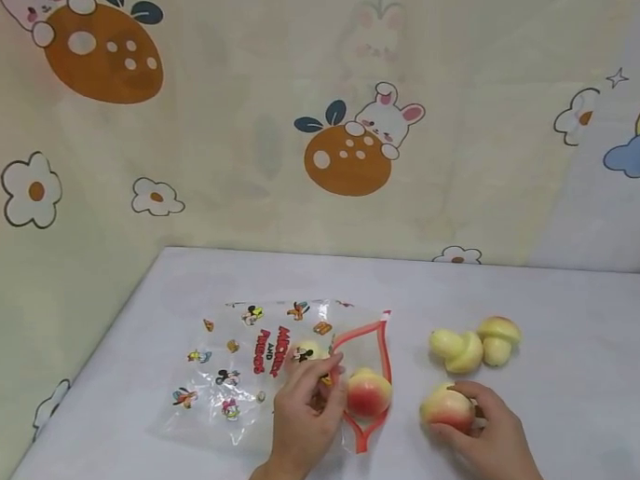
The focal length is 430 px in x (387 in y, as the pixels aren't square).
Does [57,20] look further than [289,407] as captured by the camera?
Yes

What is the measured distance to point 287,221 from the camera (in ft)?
2.54

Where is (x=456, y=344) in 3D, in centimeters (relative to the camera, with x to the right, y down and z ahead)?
(18.6, 15.9, 57.3)

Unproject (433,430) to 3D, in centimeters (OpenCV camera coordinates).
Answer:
(13.2, 24.8, 48.9)

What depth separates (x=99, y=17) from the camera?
54.7 centimetres

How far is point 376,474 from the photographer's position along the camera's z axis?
49.8cm

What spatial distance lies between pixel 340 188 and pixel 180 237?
1.089 feet

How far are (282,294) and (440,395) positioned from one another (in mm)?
323

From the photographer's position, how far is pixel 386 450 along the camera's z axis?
52.1cm

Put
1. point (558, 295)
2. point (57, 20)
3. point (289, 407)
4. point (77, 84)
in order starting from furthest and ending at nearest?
1. point (558, 295)
2. point (77, 84)
3. point (57, 20)
4. point (289, 407)

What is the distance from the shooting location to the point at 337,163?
0.67 meters

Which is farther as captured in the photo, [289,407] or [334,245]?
[334,245]

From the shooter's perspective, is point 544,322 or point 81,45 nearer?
point 81,45

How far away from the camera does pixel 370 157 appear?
641 mm

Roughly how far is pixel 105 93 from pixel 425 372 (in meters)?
0.59

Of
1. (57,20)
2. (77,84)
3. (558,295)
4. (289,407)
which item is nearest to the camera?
(289,407)

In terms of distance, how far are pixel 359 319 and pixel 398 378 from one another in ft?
0.35

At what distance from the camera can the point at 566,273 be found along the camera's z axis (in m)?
0.76

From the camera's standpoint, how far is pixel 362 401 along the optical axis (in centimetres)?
51.6

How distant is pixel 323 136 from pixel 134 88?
25.1cm

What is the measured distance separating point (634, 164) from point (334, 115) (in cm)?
44.7

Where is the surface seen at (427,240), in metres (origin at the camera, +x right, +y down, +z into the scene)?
(0.190, 0.001, 0.755)

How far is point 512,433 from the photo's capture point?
44.4cm
